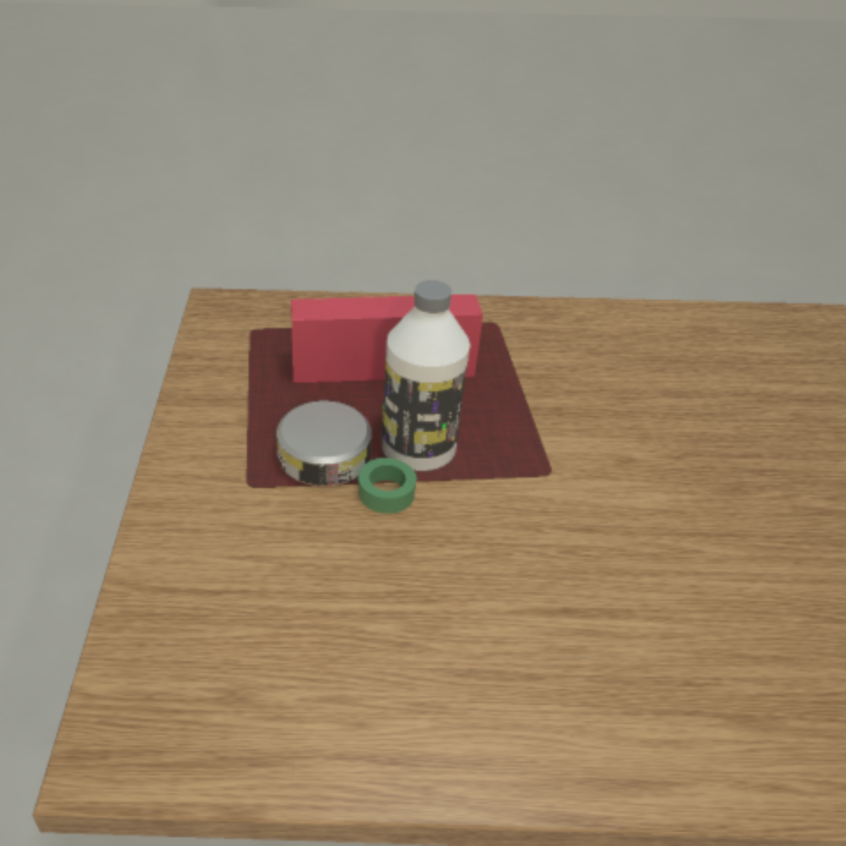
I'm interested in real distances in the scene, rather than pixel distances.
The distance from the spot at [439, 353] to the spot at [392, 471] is 122 mm.
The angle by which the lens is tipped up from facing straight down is 50 degrees.
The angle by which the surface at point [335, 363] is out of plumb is 0 degrees.
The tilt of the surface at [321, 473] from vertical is 1 degree.
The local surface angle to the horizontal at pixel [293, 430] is 0 degrees.
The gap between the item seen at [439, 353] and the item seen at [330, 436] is 13 mm.
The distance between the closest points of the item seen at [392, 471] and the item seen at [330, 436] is 5 mm.
